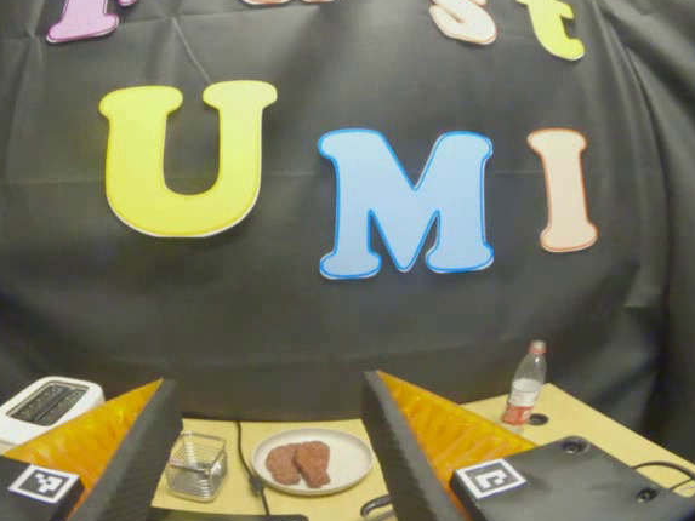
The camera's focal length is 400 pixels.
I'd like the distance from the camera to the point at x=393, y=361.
roughly 31 inches
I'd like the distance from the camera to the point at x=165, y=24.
roughly 24 inches
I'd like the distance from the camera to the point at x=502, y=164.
roughly 31 inches
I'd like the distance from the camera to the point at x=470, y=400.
roughly 34 inches
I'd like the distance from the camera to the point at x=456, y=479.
roughly 3 inches
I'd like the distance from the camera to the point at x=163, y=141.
roughly 25 inches
